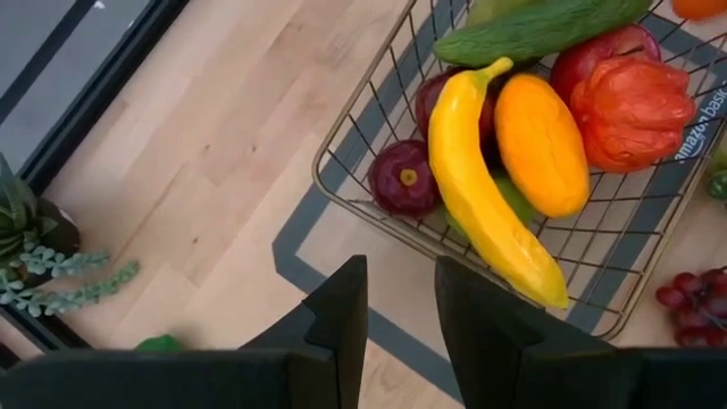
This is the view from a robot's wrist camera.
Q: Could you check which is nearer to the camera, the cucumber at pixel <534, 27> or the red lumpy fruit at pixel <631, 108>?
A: the red lumpy fruit
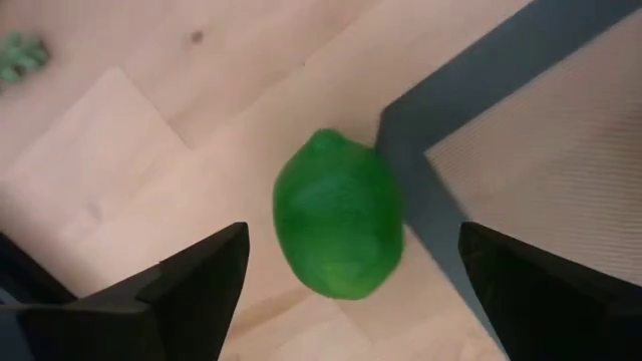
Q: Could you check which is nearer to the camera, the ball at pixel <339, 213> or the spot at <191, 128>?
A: the ball at pixel <339, 213>
